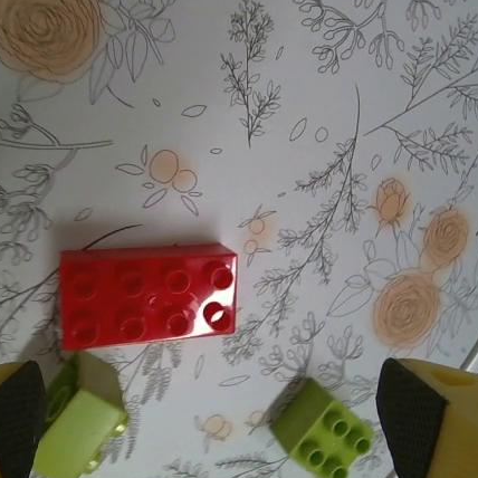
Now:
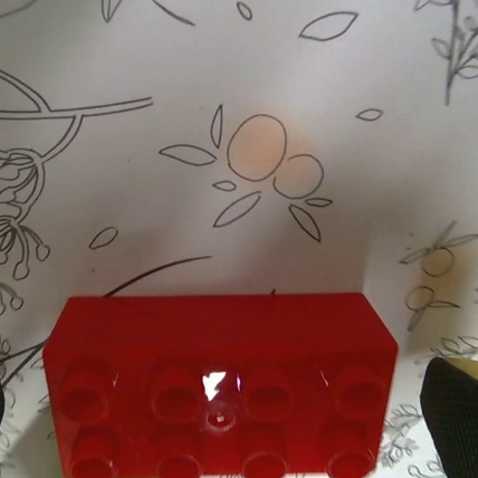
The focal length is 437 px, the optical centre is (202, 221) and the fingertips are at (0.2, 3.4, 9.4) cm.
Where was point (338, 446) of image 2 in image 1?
[215, 309]
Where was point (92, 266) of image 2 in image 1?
[75, 231]
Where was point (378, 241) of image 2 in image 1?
[226, 215]
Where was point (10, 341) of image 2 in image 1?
[20, 283]
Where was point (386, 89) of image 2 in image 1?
[222, 140]
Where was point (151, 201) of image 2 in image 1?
[110, 193]
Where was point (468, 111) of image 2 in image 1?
[258, 150]
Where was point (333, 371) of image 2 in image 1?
[208, 270]
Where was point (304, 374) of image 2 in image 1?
[194, 272]
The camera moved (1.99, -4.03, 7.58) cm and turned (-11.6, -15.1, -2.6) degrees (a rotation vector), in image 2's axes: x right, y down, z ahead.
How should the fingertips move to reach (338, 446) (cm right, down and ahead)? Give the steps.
Same point in image 1: (215, 309)
Lens distortion: small
Without the rotation = (215, 309) rotated by (11.6, 15.1, 2.6) degrees = (331, 224)
Shift in y = 224 - 446 = -222 px
Pixels from centre = 224 - 221 = 3 px
Depth = (focal length · move down - pixels from centre · move ahead) / shift = (437 · (-4.03) - 3 · 7.58) / (-222) = (-1761.11 - 22.74) / (-222) = -1783.85 / (-222) = 8.0 cm
Right of the camera = (x - centre x) · depth / focal length = (338 - 202) · 8.0 / 437 = 2.5 cm
Down from the camera = (y - centre y) · depth / focal length = (446 - 221) · 8.0 / 437 = 4.1 cm
Offset = (right, down, depth) - fingertips = (2.5, 4.1, 8.0) - (0.2, 3.4, 9.4) = (2.3, 0.7, -1.4) cm
Is that point where the fingertips would close? maybe
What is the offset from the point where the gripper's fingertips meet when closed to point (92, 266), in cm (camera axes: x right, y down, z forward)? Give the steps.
Same point in image 1: (75, 231)
Lens distortion: small
Without the rotation = (75, 231) rotated by (11.6, 15.1, 2.6) degrees = (195, 139)
Shift in y = 139 - 266 = -127 px
Pixels from centre = 139 - 221 = -82 px
Depth = (focal length · move down - pixels from centre · move ahead) / shift = (437 · (-4.03) - (-82) · 7.58) / (-127) = (-1761.11 - (-621.56)) / (-127) = -1139.55 / (-127) = 9.0 cm
Right of the camera = (x - centre x) · depth / focal length = (92 - 202) · 9.0 / 437 = -2.3 cm
Down from the camera = (y - centre y) · depth / focal length = (266 - 221) · 9.0 / 437 = 0.9 cm
Offset = (right, down, depth) - fingertips = (-2.3, 0.9, 9.0) - (0.2, 3.4, 9.4) = (-2.5, -2.5, -0.4) cm
Is that point where the fingertips would close? no
